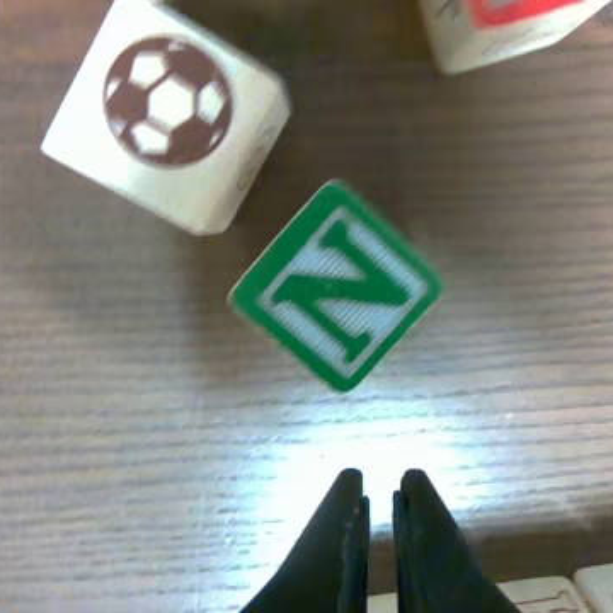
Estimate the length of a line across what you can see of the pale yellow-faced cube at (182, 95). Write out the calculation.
Actual span ≈ 3.1 cm
Edge pixels: (128, 197), (214, 36)
Apparent span = √((214 - 128)² + (197 - 36)²) = 183 px
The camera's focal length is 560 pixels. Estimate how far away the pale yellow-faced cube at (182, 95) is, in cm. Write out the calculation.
Depth = focal length × actual span / apparent span = 560 × 3.1 / 183 = 9.5 cm
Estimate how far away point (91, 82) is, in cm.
9.1
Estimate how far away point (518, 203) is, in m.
0.132
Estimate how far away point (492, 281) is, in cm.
13.4
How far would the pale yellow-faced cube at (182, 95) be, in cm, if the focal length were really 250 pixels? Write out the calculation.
Depth = focal length × actual span / apparent span = 250 × 3.1 / 183 = 4.2 cm
